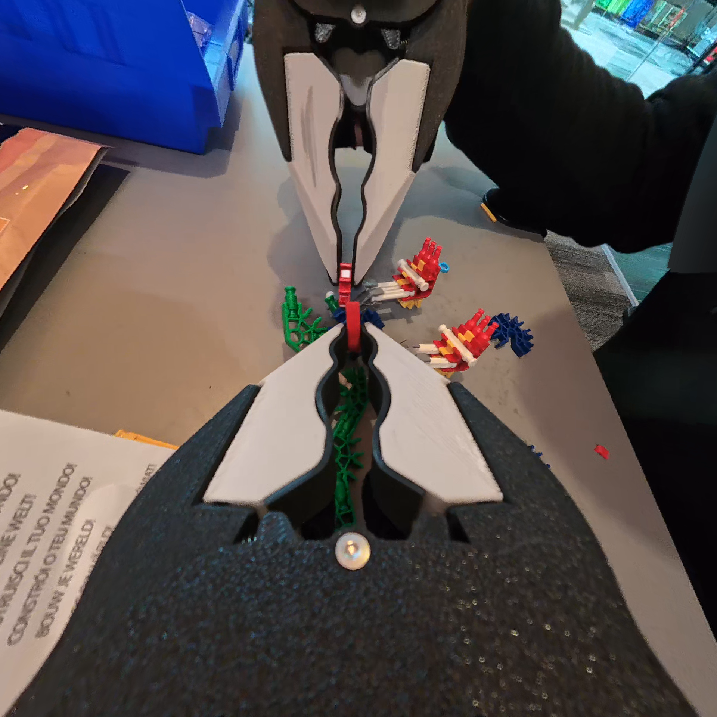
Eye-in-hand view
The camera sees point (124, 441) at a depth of 11.9cm.
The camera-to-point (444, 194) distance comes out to 31.3cm.
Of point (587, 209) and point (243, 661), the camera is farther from point (587, 209).
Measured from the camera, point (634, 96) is 24.9cm away.
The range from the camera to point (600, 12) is 344.7cm.
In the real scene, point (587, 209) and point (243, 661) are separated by 39.0cm, point to point.
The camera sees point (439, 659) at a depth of 4.0cm.
